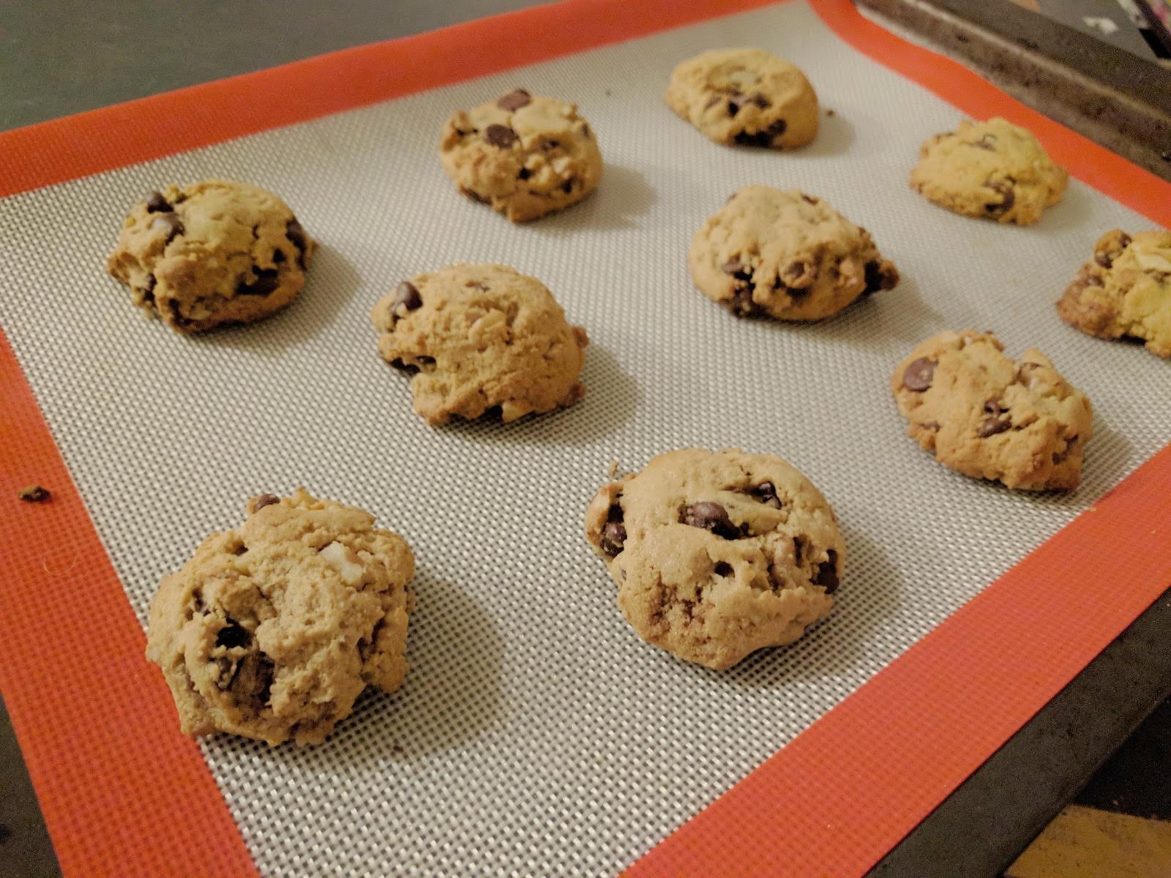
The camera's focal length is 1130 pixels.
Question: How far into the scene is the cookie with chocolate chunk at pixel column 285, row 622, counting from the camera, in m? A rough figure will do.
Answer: 0.24

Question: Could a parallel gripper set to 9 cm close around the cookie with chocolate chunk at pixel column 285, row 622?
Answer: yes

